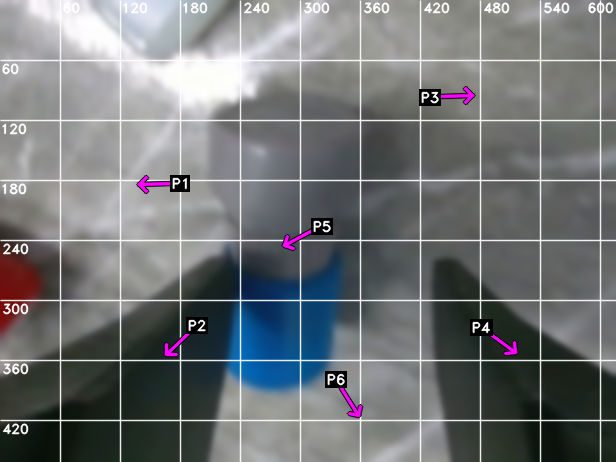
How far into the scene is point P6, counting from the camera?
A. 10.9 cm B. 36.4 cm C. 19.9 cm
C.

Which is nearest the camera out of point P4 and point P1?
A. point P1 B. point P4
B.

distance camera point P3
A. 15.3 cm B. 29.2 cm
A.

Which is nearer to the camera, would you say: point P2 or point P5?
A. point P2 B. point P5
A.

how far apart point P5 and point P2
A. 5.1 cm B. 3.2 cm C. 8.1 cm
A.

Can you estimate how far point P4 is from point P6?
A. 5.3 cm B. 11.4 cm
B.

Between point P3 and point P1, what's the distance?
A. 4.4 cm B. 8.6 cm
B.

